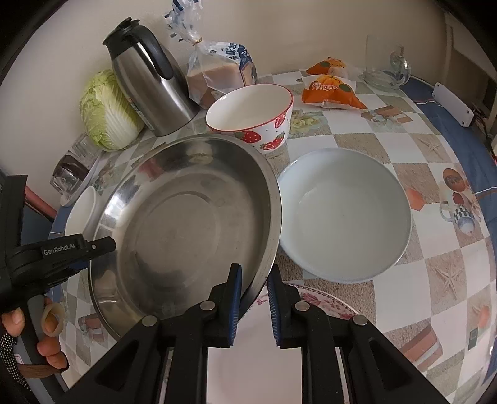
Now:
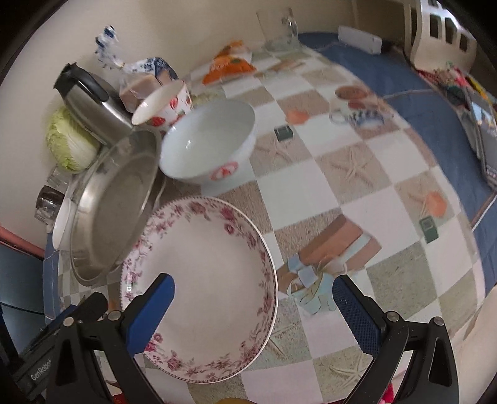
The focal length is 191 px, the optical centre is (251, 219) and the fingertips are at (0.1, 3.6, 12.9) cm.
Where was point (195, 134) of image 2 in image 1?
[313, 184]
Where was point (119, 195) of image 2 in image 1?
[171, 217]
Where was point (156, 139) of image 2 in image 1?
[259, 169]
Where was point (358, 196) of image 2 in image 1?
[444, 308]
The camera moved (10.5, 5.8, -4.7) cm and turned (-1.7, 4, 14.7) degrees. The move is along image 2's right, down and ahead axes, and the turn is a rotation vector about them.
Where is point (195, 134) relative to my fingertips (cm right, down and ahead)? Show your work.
Same point in image 1: (313, 184)
Lens distortion: too large to triangulate
Depth ≈ 21.5 cm
Right of the camera ≈ -7.1 cm
Down from the camera ≈ -10.5 cm
From the fingertips = (right, down, depth) - fingertips = (-7.1, -10.5, 21.5) - (0.1, 3.6, 12.9) = (-7.2, -14.1, 8.6) cm
Is that point where the fingertips would close? no
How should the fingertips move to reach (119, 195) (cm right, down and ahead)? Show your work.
Same point in image 1: (171, 217)
Lens distortion: too large to triangulate
Depth ≈ 23.7 cm
Right of the camera ≈ -20.1 cm
Down from the camera ≈ -3.5 cm
From the fingertips = (right, down, depth) - fingertips = (-20.1, -3.5, 23.7) - (0.1, 3.6, 12.9) = (-20.2, -7.1, 10.8) cm
Is that point where the fingertips would close? no
